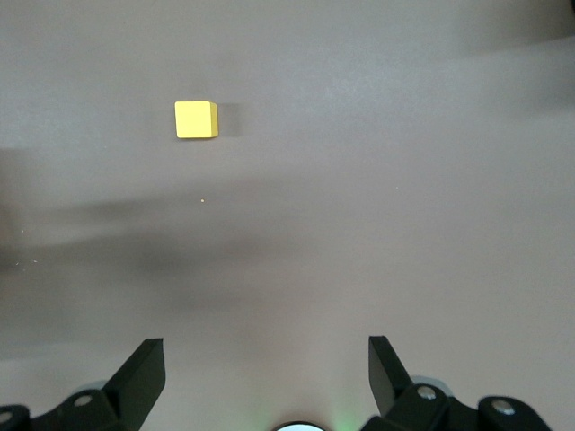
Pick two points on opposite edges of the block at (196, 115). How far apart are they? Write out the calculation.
Real span ~ 5.1 cm
Opposite edges: (196, 101), (196, 138)
Span in the image = 138 - 101 = 37 px
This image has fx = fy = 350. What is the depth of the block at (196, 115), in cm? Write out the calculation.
Depth = focal length * real span / span in the image = 350 * 5.1 / 37 = 48.2 cm
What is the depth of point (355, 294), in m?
0.601
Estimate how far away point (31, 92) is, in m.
0.527
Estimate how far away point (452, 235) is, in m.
0.573
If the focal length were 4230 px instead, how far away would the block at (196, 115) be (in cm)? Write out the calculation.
Depth = focal length * real span / span in the image = 4230 * 5.1 / 37 = 583.1 cm
